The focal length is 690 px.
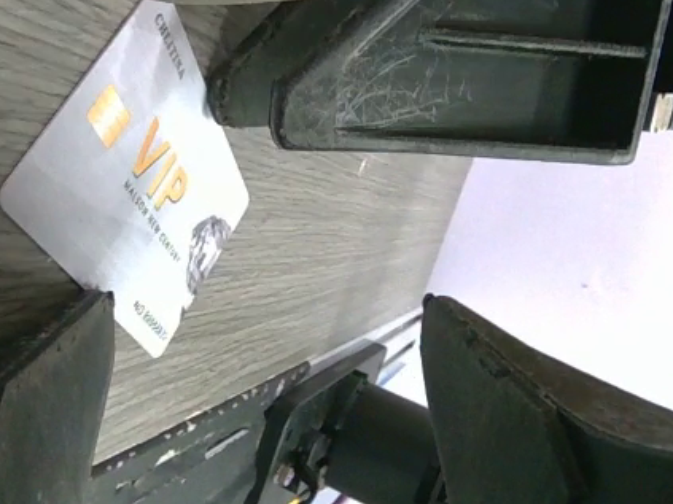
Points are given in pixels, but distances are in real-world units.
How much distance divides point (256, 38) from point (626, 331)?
22.02 inches

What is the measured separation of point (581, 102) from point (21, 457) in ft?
0.430

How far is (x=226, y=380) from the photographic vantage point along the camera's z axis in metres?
0.240

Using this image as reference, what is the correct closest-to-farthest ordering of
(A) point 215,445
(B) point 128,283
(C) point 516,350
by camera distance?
(C) point 516,350
(B) point 128,283
(A) point 215,445

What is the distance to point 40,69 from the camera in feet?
0.350

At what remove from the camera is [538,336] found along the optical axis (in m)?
0.656

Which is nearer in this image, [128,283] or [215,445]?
[128,283]

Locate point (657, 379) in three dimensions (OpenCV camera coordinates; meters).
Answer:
(0.277, 0.110, 0.625)

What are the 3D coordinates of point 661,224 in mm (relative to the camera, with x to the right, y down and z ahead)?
(279, -24, 619)

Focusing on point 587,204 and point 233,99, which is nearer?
point 233,99

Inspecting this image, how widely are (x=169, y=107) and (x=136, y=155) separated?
0.045ft

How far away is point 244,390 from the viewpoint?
26.2 cm

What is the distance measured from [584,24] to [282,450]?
0.733 feet

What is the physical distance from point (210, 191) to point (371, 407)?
22.6 cm

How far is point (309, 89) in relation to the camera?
12.5 cm

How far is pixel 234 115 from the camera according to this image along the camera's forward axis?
0.528 ft

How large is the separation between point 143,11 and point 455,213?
1.863ft

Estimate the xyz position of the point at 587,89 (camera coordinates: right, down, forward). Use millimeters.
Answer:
(55, -36, 154)

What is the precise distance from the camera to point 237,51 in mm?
159

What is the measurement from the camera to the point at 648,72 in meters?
0.147

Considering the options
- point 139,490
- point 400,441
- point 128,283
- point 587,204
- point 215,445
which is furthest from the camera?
point 587,204

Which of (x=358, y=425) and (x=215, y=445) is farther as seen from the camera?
(x=358, y=425)

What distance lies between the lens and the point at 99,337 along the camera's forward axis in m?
0.137
